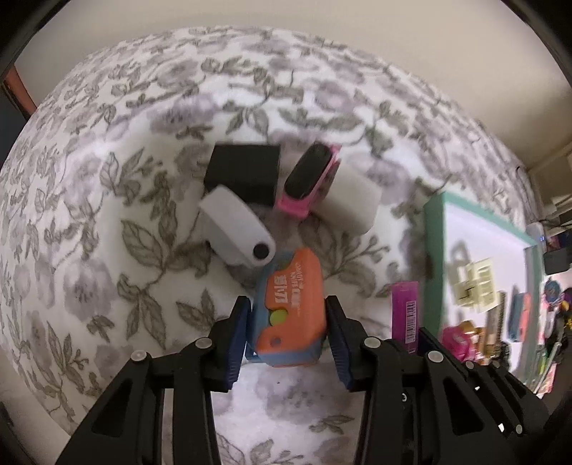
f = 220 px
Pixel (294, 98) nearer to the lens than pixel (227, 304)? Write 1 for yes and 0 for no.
0
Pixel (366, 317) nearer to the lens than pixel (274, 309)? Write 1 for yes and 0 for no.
0
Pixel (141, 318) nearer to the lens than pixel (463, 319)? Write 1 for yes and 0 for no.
1
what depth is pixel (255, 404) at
It's roughly 13.1 centimeters from the lens.
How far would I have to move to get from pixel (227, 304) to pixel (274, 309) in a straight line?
Roughly 5.2 centimeters.
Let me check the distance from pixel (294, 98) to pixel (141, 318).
Around 25.1 centimeters.
